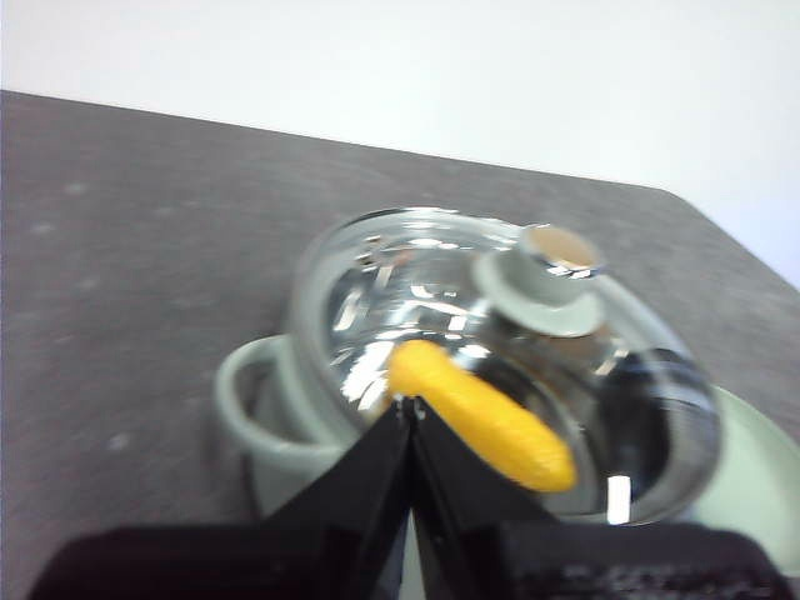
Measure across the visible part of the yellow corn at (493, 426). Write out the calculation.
Physical size: about 13.1 cm
Edge pixels: (391, 353), (573, 484)
Apparent size = sqrt((573 - 391)^2 + (484 - 353)^2) = 224 px
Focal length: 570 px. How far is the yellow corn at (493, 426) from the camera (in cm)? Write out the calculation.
Distance = focal length * physical size / apparent size = 570 * 13.1 / 224 = 33.3 cm
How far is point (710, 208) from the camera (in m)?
1.15
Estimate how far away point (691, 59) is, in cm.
90.9
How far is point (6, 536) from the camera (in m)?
0.29
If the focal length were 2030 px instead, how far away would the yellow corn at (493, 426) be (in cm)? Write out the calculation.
Distance = focal length * physical size / apparent size = 2030 * 13.1 / 224 = 118.7 cm
